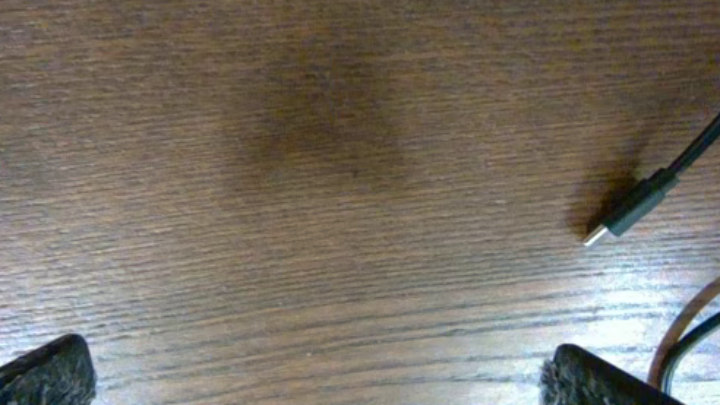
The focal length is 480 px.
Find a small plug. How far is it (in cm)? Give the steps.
Pixel: (649, 192)
Edges: (598, 240), (670, 173)
Apparent size = √((670 - 598)² + (240 - 173)²) = 98 px
Real size ≈ 2.6 cm
Distance from the camera = focal length × real size / apparent size = 480 × 2.6 / 98 = 12.7 cm
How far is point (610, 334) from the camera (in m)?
0.14
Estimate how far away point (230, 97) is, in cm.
12.3
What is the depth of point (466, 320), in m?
0.14
